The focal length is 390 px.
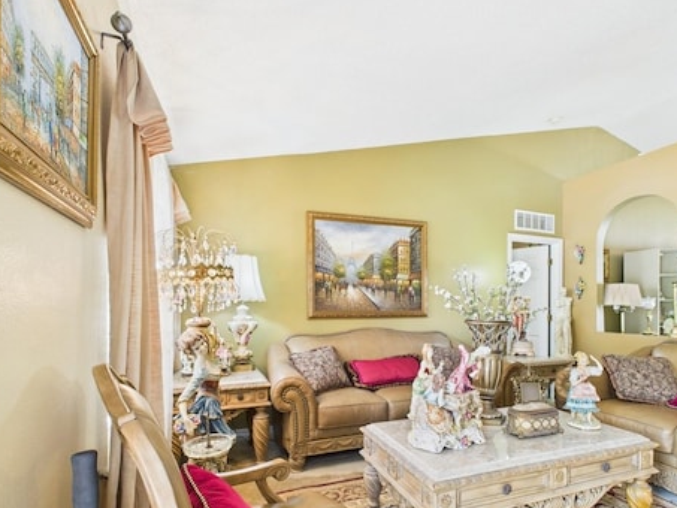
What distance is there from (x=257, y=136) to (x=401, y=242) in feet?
6.31

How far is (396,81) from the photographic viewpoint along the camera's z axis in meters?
2.80

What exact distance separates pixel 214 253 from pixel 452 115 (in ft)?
8.42

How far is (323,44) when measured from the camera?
221 centimetres

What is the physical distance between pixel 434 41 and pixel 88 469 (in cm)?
255

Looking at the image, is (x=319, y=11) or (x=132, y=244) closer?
(x=132, y=244)

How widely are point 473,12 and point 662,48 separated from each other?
2.00 meters

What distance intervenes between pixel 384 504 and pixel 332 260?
240 cm

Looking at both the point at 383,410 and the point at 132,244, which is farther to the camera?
the point at 383,410

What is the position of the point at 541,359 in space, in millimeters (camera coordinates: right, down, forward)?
(2243, 1166, 4052)

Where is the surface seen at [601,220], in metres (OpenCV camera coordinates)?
(3.18, -0.39, 4.56)

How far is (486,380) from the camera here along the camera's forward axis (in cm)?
225

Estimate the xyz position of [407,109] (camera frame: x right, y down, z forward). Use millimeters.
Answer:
(588, -1174, 3351)

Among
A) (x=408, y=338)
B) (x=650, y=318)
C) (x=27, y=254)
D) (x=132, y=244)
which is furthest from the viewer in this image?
(x=650, y=318)

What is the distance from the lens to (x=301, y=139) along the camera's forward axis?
3.64 meters

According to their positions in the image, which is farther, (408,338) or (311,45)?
(408,338)

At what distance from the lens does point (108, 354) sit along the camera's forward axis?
1543 mm

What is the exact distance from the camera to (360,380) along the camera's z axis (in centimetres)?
338

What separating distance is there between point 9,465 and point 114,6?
1.75 meters

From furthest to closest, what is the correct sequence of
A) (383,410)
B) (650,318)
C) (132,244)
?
1. (650,318)
2. (383,410)
3. (132,244)

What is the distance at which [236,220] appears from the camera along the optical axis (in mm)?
3889

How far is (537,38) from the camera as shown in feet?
8.54

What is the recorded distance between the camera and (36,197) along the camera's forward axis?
3.43 feet
